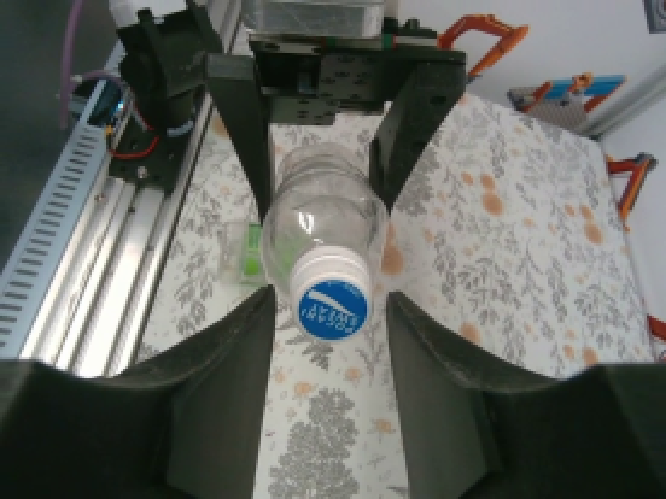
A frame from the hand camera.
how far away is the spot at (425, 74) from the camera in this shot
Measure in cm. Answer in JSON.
{"result_cm": 16.9}
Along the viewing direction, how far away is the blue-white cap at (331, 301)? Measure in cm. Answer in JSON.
{"result_cm": 14.1}
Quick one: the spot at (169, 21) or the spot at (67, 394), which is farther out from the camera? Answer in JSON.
{"result": "spot at (169, 21)"}
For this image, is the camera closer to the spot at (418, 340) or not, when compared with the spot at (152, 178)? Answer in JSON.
{"result": true}
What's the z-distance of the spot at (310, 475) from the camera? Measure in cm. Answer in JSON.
{"result_cm": 39.3}
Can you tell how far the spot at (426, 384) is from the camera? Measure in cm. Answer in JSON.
{"result_cm": 8.6}
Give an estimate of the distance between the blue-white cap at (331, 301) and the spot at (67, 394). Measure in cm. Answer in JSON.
{"result_cm": 10.5}
